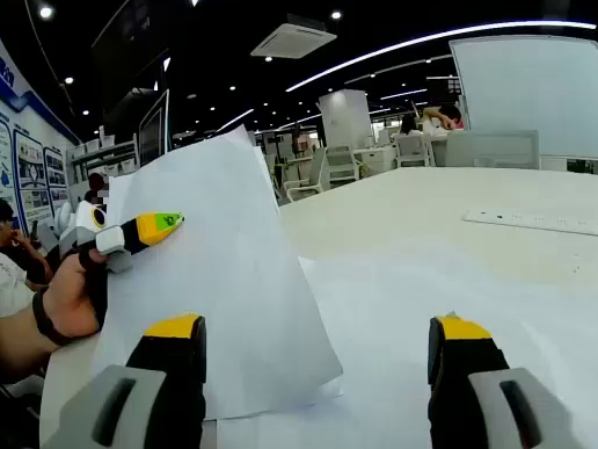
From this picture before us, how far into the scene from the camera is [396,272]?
0.795 feet

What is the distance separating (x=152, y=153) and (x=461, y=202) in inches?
33.29

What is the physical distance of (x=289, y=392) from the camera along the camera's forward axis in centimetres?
12.5

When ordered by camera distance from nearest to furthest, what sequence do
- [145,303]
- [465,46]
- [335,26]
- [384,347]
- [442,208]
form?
1. [384,347]
2. [145,303]
3. [442,208]
4. [465,46]
5. [335,26]

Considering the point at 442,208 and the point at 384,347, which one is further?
the point at 442,208

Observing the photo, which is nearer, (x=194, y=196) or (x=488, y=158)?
(x=194, y=196)

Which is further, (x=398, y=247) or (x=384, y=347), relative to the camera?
(x=398, y=247)

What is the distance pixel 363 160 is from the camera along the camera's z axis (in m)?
3.60

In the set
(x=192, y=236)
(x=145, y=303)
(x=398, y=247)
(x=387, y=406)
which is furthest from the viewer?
(x=398, y=247)

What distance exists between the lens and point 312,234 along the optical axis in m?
0.41

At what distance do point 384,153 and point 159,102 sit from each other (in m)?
3.40

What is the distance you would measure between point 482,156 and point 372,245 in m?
0.85

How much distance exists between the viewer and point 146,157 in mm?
701

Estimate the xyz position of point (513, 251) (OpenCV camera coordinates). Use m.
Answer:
(0.248, 0.036, 0.201)

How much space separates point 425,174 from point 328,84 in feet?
16.07

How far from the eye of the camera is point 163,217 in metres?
0.21

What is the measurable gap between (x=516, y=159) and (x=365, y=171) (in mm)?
2977

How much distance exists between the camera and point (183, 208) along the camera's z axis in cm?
23.2

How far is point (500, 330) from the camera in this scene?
12.0 centimetres

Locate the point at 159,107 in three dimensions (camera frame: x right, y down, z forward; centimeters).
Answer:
(-42.5, -33.9, 58.2)

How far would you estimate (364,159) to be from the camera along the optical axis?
356.8 centimetres

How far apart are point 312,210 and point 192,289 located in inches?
16.19

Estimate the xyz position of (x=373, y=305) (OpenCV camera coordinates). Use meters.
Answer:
(0.064, 0.072, 0.199)
